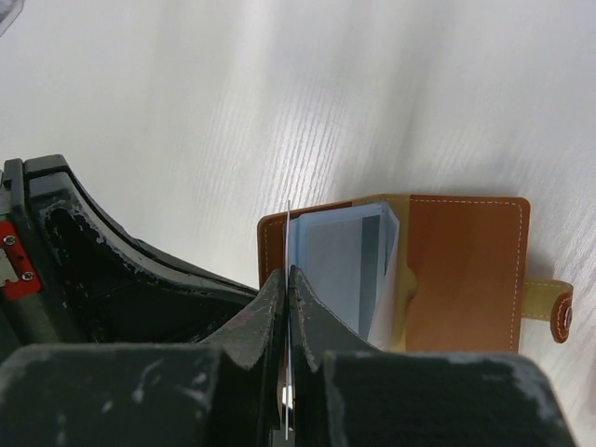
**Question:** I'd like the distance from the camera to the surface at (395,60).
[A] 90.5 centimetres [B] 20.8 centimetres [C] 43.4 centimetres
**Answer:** B

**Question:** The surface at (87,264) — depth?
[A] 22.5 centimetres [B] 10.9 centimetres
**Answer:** B

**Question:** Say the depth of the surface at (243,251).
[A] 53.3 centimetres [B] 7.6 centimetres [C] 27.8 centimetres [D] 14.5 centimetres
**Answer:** C

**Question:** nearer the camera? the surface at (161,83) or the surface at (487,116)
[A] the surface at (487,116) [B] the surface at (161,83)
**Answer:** A

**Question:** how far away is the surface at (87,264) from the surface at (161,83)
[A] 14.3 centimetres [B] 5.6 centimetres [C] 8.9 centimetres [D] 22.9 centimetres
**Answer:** D

